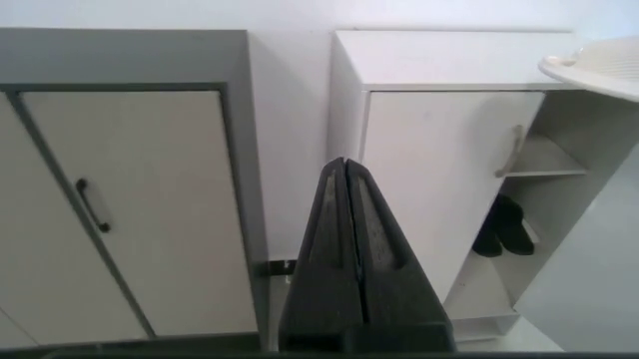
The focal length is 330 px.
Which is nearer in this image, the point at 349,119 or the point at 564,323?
the point at 349,119

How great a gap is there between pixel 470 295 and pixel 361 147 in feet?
2.103

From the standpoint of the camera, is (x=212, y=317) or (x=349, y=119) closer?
(x=349, y=119)

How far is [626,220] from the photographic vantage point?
59.9cm

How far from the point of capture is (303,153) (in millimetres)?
819

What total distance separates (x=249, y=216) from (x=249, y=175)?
8.2 centimetres

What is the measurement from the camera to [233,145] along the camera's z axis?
0.492 m

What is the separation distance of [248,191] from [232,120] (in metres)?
0.187

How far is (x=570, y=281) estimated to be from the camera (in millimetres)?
714

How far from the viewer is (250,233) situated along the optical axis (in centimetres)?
64.5

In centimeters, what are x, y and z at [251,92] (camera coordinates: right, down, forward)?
(-13.9, -19.1, 67.8)

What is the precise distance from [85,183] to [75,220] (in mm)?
86

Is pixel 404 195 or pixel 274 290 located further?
pixel 274 290

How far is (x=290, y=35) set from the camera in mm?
654

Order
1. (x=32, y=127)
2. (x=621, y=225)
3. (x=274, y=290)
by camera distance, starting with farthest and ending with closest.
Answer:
(x=274, y=290)
(x=621, y=225)
(x=32, y=127)

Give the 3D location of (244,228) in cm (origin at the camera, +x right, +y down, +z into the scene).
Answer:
(-13.5, 8.1, 59.5)

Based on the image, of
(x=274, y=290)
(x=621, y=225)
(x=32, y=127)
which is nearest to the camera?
(x=32, y=127)

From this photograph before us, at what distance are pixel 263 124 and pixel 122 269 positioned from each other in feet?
1.362

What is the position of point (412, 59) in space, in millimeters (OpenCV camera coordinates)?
(152, -200, 522)

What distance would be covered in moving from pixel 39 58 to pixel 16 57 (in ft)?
0.097

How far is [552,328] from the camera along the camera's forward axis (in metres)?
0.783

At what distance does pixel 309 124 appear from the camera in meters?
0.773

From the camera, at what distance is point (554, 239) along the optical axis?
2.388ft
